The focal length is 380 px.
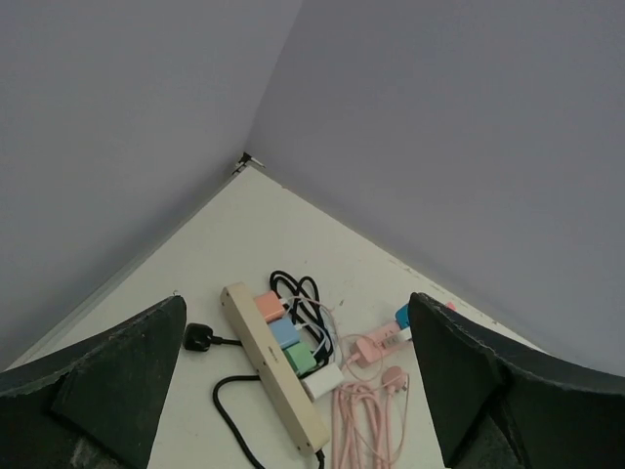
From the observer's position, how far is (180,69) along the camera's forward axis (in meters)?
0.44

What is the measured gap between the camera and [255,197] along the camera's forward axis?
0.78 m

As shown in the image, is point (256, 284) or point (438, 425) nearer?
point (438, 425)

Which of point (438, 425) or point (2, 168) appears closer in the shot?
point (438, 425)

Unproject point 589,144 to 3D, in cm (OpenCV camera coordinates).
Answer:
(44.8, -15.5, 62.4)

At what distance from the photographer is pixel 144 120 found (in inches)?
17.12

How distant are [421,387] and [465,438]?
60.6 centimetres

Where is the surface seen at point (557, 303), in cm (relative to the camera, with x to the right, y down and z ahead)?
(51.8, 14.3, 81.9)

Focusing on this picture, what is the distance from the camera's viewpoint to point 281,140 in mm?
823

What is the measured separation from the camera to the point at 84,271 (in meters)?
0.51

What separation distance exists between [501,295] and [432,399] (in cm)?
82.8

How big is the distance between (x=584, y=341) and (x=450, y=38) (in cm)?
72.3

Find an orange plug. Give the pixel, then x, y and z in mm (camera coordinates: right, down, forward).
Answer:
(270, 306), at (-72, 103, 572)

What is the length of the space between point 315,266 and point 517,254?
0.42 m

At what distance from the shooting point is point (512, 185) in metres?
0.70

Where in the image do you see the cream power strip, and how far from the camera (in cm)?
(293, 410), 48.0 cm

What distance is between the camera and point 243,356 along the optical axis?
1.802ft

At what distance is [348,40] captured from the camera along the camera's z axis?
66.1 cm

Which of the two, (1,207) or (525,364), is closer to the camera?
(525,364)
